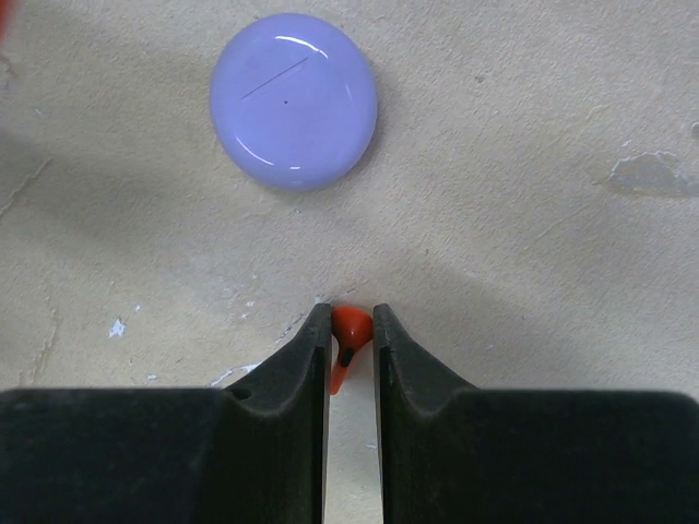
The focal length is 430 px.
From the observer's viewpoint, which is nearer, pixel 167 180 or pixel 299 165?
pixel 299 165

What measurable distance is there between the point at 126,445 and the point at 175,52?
0.140 metres

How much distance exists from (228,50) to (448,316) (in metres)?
0.108

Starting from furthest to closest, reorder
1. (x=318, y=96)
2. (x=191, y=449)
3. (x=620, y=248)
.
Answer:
(x=620, y=248)
(x=318, y=96)
(x=191, y=449)

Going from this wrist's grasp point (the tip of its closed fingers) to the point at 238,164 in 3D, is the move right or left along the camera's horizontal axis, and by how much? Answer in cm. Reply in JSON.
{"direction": "left", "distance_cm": 3.4}

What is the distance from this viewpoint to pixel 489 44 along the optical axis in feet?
0.427

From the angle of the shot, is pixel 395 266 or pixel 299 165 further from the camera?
pixel 395 266

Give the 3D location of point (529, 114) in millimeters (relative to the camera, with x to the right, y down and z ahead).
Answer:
(54, -48, 134)

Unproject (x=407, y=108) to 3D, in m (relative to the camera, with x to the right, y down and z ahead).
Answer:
(0.016, -0.051, 0.136)

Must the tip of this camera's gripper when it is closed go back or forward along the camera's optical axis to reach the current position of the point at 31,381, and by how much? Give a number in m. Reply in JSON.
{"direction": "forward", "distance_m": 0.021}

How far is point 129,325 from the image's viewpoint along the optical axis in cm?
16.2

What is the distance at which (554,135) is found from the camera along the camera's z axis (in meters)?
0.135

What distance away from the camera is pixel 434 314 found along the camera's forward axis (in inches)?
5.98

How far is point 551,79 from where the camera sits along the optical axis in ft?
0.431

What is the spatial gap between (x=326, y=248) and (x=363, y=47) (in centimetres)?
6.5

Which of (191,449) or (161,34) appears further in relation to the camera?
(161,34)

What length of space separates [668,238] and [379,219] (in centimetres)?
9.6

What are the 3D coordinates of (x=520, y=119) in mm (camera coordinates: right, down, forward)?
(52, -47, 135)

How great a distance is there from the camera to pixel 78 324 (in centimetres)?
16.3

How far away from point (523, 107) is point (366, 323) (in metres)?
0.087

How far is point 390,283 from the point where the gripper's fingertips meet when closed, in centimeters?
1.7

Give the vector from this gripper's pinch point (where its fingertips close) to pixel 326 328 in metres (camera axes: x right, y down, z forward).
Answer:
(-0.007, 0.001, -0.030)

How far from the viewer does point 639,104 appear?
5.16 inches

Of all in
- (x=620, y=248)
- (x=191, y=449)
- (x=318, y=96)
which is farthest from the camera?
(x=620, y=248)

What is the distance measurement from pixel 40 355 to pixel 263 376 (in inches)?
5.33

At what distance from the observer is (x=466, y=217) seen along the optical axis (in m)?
0.143

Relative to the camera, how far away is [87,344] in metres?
0.165
